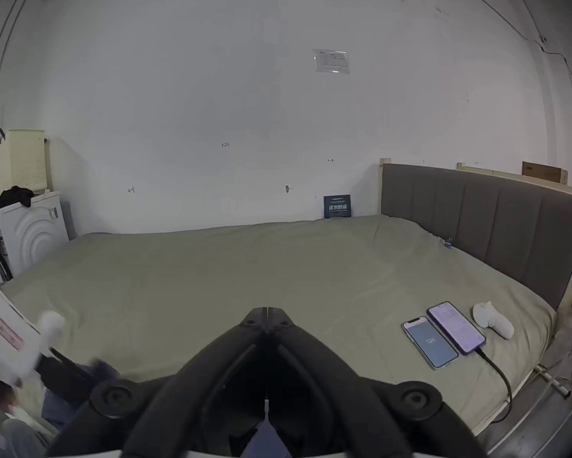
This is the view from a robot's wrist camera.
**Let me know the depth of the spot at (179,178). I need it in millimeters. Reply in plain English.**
The range from the camera to the spot at (179,178) is 1149 mm.

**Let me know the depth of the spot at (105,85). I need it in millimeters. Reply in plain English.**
The range from the camera to the spot at (105,85) is 867 mm.

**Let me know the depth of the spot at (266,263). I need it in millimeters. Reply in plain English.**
The range from the camera to the spot at (266,263) is 741 mm.

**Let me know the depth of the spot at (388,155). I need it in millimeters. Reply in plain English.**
The range from the camera to the spot at (388,155) is 1282 mm.

